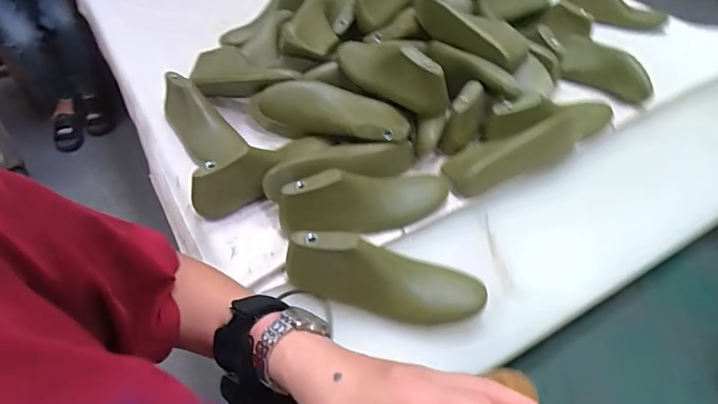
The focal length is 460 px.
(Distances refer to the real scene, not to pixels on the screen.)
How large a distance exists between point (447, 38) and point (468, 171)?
0.36m

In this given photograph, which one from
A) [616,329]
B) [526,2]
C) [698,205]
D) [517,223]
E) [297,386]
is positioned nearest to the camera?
[297,386]

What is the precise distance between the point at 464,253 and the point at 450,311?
0.13 metres

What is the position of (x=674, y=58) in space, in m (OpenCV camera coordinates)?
(0.770, -0.352, 1.131)

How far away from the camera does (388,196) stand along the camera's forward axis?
0.72 metres

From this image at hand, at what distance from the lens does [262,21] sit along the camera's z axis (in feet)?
3.41

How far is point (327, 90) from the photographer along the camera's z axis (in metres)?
0.83

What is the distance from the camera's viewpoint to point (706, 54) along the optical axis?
1134 millimetres

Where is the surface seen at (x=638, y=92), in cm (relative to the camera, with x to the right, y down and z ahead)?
(56.2, -22.0, 93.2)

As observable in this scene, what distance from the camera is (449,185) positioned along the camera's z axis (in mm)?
769

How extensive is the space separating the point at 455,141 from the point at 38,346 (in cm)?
72.7

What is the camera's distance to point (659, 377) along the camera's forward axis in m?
0.63

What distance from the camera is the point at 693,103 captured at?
1007mm

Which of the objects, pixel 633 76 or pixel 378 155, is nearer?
pixel 378 155

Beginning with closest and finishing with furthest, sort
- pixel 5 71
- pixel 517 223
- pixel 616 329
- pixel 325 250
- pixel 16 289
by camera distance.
pixel 16 289
pixel 325 250
pixel 616 329
pixel 517 223
pixel 5 71

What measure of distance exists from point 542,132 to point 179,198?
616 millimetres

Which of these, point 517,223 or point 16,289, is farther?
point 517,223

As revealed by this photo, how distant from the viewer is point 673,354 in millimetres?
658

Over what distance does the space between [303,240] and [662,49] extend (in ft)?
3.52

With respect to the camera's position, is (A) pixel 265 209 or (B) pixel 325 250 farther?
(A) pixel 265 209

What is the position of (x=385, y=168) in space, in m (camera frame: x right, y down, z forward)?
(0.045, -0.056, 0.780)

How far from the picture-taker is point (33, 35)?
1.82 metres

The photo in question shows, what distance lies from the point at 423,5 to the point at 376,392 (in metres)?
0.90
